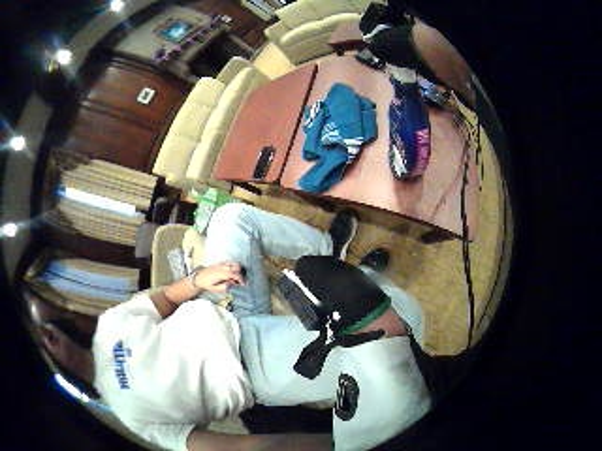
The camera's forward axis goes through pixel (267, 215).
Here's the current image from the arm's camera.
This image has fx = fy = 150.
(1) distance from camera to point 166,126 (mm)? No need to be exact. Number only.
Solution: 2458
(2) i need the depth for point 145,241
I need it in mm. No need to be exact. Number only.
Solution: 1545
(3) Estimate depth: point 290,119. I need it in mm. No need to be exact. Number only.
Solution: 539
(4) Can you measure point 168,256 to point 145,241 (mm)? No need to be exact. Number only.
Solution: 1001
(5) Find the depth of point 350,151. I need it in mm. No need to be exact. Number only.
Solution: 303
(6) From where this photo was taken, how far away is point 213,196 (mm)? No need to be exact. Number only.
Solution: 913
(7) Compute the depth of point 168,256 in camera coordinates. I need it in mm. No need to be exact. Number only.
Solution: 978
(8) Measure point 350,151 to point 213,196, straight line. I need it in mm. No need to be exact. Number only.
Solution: 822
